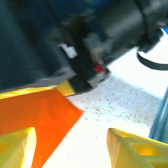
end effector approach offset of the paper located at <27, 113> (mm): 63
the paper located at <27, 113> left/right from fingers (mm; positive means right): -53
